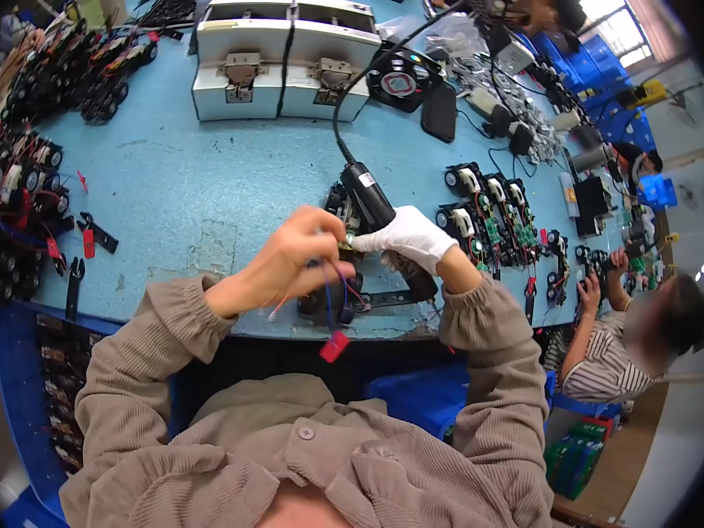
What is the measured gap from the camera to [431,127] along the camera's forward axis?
1.526ft

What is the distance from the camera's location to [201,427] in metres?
0.21

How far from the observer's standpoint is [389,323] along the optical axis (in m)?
0.39

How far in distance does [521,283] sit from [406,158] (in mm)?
366

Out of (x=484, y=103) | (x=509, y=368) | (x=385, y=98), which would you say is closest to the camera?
(x=509, y=368)

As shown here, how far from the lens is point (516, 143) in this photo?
564 mm

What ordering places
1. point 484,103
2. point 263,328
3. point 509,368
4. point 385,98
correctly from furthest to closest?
point 484,103 > point 385,98 > point 263,328 > point 509,368

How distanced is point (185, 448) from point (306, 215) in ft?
0.81

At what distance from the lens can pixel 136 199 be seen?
0.920 feet

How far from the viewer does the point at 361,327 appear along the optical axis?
1.242 ft

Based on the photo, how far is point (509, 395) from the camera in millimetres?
245

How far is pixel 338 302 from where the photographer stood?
0.34 metres

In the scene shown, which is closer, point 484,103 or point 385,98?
point 385,98

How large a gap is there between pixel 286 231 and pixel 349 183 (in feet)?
0.39

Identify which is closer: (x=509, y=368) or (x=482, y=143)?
(x=509, y=368)

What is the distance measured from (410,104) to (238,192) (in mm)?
360

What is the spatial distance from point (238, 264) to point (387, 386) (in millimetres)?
576

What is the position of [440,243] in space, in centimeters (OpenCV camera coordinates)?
(9.9, -2.3, 29.2)

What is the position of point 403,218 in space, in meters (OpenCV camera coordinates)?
(0.063, -0.055, 0.324)

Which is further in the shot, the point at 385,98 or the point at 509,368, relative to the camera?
the point at 385,98

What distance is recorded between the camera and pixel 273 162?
0.36m

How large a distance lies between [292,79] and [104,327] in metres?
0.44

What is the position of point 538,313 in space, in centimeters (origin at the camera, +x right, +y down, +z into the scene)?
(46.1, 11.9, 54.3)
